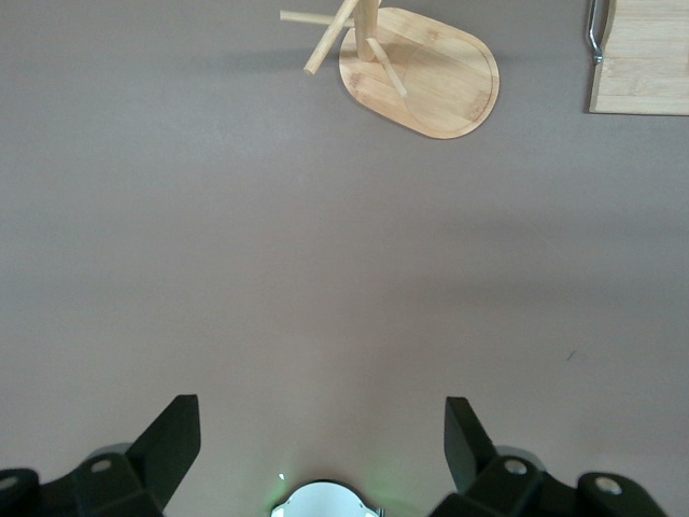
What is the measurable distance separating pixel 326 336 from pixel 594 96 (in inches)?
19.91

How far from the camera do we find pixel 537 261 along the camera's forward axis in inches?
24.28

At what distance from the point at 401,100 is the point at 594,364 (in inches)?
19.72

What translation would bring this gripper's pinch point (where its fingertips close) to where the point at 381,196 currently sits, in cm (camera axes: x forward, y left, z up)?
(44.0, -5.9, 15.8)

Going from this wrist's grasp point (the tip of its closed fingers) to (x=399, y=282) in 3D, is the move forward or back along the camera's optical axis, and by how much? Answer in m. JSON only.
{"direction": "forward", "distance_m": 0.469}

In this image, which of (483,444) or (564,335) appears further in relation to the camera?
(564,335)

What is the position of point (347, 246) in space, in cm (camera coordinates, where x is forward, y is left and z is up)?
(62.3, 0.1, 2.5)

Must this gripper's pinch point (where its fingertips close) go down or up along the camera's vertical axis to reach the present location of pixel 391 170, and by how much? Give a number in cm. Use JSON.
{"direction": "up", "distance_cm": 19.4}

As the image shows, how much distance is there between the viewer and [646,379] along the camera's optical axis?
2.139 ft

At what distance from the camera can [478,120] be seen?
56.5 centimetres

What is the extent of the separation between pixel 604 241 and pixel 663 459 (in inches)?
15.35

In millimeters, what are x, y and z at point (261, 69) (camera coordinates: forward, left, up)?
(573, 120, 267)

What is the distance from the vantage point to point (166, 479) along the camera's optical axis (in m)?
0.125

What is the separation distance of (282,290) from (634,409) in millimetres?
594

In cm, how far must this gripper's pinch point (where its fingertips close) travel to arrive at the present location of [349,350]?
50.4

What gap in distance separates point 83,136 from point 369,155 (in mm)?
418

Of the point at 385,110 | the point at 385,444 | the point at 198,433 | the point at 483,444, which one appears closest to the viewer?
the point at 483,444

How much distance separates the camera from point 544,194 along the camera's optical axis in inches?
23.39

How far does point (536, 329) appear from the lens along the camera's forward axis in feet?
2.102

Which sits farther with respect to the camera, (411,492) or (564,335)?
(411,492)

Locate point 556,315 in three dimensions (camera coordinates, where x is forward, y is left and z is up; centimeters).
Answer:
(63.4, -31.8, -7.9)

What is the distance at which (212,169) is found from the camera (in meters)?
0.606

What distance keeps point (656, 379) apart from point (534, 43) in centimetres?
54.1

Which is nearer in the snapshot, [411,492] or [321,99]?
[321,99]

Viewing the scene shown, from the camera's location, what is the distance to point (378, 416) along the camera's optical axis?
0.688 meters

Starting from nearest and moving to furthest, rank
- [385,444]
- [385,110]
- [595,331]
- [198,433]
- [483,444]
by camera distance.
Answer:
1. [483,444]
2. [198,433]
3. [385,110]
4. [595,331]
5. [385,444]

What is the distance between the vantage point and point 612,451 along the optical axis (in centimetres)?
68.4
